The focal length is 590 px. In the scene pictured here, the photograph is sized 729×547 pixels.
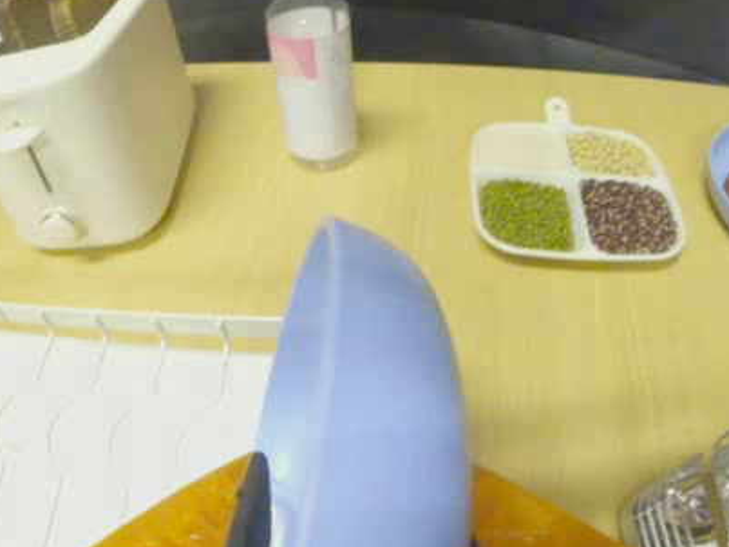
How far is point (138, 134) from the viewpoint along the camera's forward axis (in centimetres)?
38.1

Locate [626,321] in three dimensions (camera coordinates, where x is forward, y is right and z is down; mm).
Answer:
(352, 167, 37)

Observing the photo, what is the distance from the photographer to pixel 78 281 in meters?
0.401

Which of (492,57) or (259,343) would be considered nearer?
(259,343)

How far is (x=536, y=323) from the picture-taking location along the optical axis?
0.359 m

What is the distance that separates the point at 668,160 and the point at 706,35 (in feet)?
1.028

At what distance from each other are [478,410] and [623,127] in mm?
342

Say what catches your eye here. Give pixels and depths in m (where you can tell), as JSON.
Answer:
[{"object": "cream toaster", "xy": [76, 115], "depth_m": 0.329}, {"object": "clear bottle", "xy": [312, 62]}, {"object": "wooden table", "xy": [624, 350], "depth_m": 0.339}, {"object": "light blue plate", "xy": [362, 495], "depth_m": 0.086}]

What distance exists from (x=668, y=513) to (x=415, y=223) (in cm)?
28.4

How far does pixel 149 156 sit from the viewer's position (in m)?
0.401

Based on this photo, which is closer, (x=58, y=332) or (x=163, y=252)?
(x=58, y=332)

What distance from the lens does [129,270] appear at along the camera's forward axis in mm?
408

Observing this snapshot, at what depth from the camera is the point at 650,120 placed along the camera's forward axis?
0.501 meters

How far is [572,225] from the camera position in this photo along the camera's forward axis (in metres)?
0.400

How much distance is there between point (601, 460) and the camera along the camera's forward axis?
0.292 meters

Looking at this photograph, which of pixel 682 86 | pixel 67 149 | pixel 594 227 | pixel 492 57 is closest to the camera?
pixel 67 149

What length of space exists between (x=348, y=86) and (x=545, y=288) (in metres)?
0.224

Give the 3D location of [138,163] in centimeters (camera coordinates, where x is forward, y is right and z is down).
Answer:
(38.6, -15.8, -8.6)
